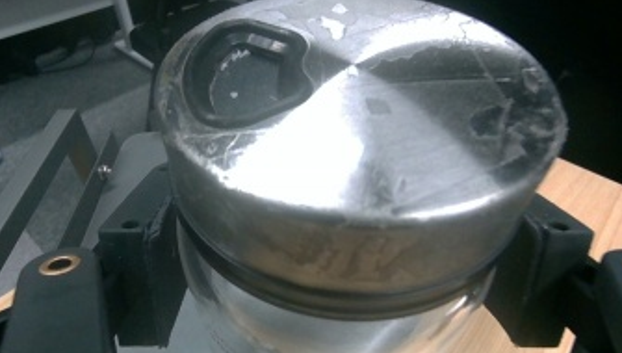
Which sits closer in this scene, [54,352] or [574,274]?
[54,352]

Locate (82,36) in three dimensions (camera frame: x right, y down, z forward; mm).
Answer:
(-1171, -718, 2001)

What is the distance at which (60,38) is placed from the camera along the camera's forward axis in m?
1.927

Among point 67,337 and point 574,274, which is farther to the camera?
point 574,274

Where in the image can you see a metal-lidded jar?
(355,190)

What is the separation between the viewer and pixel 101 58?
1980mm

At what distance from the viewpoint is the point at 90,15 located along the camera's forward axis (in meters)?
1.984

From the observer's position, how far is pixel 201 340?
0.895ft

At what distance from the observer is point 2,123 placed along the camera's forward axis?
1549 millimetres

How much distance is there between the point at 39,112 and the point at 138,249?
75.12 inches

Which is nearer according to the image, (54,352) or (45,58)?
(54,352)

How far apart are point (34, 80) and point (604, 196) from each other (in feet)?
7.054

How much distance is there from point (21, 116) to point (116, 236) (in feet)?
6.318

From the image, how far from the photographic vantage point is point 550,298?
0.260 ft

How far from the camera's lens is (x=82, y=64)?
1932 millimetres

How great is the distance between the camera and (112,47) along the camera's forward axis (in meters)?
2.067

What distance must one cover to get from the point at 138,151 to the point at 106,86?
159.9 cm

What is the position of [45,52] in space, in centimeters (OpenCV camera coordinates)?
(-129.9, -60.4, 189.8)
